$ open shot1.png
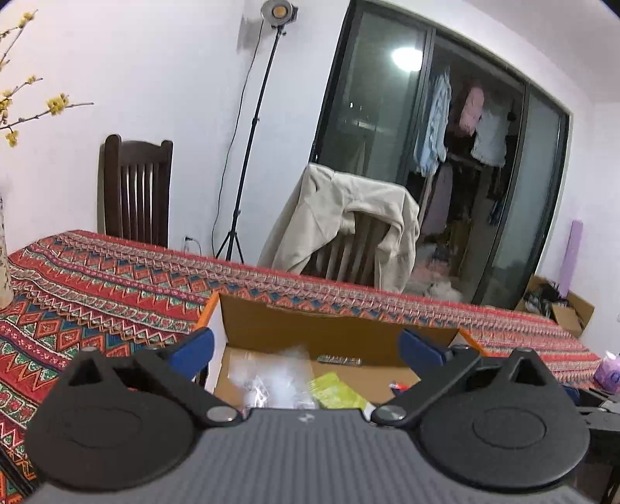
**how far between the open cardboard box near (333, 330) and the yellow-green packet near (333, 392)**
~0.084 m

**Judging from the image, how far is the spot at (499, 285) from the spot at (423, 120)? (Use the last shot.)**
Roughly 1.720 m.

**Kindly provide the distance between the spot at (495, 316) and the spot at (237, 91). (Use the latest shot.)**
Roughly 1.616 m in a straight line.

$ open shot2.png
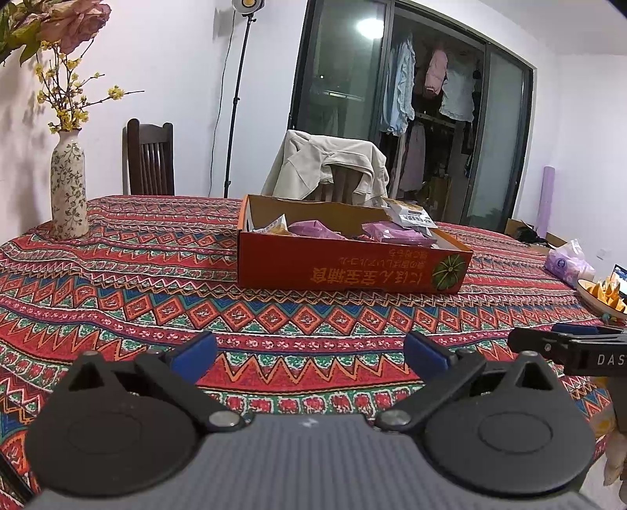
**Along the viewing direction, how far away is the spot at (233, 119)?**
1.699 m or so.

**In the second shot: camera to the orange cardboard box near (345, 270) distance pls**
I'd estimate 0.356 m.

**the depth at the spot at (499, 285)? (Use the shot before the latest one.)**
It's roughly 2.360 m from the lens.

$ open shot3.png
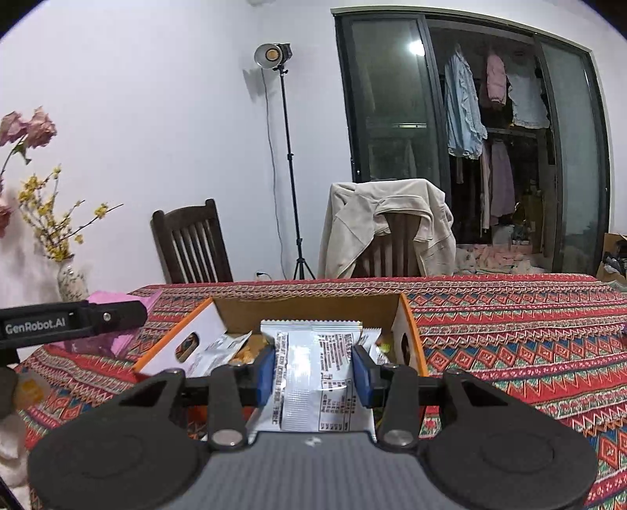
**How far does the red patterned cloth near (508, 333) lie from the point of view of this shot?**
Looks like 0.401 m.

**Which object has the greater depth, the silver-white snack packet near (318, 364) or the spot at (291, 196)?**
The spot at (291, 196) is more distant.

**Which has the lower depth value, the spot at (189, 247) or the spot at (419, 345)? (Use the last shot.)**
The spot at (419, 345) is closest.

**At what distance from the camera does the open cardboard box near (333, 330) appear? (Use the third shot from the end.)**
Estimated at 0.335 m.

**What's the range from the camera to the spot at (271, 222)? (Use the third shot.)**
Estimated at 1.867 m.

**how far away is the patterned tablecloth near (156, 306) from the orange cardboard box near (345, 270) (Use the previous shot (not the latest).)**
The distance is about 0.221 m.

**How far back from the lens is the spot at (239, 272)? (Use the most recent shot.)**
1.505 m.

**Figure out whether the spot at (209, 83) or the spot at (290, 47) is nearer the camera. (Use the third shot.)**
The spot at (209, 83) is nearer.

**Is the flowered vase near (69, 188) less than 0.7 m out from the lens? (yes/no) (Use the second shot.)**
yes

